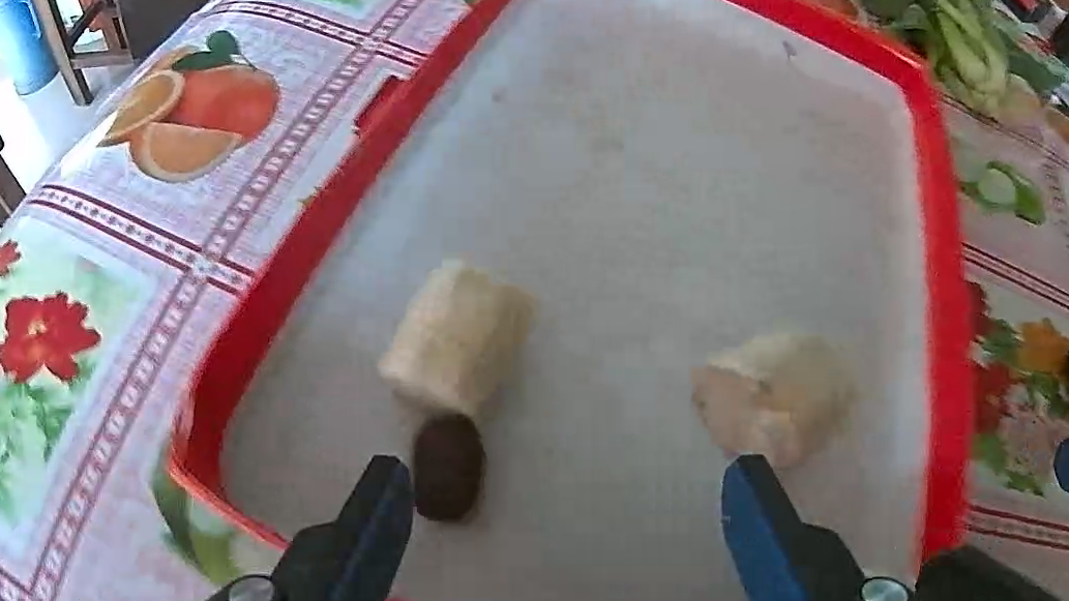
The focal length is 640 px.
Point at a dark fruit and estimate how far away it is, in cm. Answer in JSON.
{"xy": [450, 459], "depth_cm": 15.0}
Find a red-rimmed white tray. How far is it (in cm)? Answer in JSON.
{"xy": [657, 142], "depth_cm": 24.1}
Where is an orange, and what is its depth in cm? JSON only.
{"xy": [169, 151], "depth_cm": 19.6}
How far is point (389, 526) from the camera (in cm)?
9.9
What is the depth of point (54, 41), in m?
1.007
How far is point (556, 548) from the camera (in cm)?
15.7
